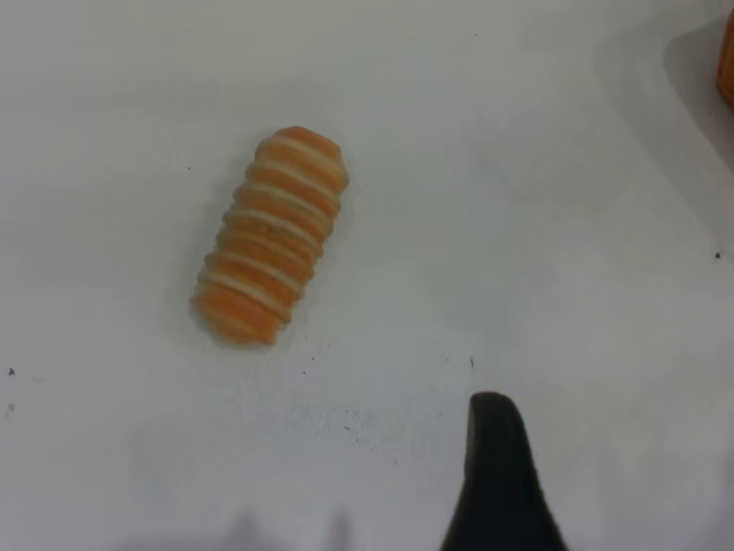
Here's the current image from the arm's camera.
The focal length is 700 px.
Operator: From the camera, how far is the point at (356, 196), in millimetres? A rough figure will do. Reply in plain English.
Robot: Depth: 480 mm.
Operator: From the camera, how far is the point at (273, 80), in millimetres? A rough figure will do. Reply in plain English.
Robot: Depth: 499 mm.
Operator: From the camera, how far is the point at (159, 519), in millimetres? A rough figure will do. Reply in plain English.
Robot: Depth: 389 mm.
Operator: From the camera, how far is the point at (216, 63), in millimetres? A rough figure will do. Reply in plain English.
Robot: Depth: 495 mm.
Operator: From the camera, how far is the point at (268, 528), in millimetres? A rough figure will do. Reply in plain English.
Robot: Depth: 397 mm.
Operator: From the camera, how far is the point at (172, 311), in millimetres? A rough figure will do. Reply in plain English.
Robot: Depth: 430 mm.
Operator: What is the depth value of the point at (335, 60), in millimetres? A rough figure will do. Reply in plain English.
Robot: The depth is 515 mm.
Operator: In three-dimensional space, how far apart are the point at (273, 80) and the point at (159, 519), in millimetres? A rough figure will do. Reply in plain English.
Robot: Roughly 298 mm in a straight line.
